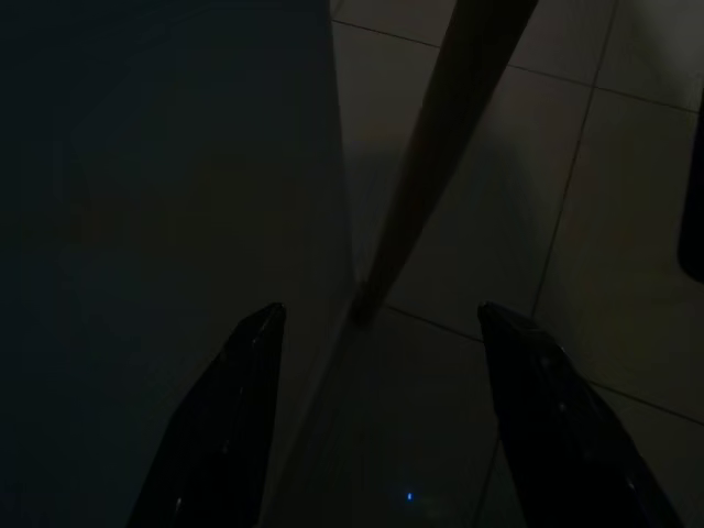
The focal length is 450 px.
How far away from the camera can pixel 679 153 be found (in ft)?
2.808

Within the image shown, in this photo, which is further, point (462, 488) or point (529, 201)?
point (529, 201)

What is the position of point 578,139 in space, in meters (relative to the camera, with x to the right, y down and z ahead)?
(0.441, -0.244, 0.879)

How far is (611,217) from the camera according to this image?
32.30 inches

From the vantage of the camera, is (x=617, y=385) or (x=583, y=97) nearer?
(x=617, y=385)

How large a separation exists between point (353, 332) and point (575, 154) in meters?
0.556

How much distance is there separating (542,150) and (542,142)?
1.8 cm

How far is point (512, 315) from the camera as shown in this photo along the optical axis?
102mm

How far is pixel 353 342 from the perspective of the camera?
0.735 m

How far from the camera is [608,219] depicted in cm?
82.0

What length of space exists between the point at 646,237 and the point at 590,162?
0.174 meters

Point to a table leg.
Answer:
(428, 165)

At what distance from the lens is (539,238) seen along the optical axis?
81.1 centimetres

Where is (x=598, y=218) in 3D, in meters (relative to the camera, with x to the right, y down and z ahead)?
(0.450, -0.082, 0.821)

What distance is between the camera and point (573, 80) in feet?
3.039

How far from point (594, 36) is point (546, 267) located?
55.8cm

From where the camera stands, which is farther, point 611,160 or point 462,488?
point 611,160

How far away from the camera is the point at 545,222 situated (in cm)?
82.1
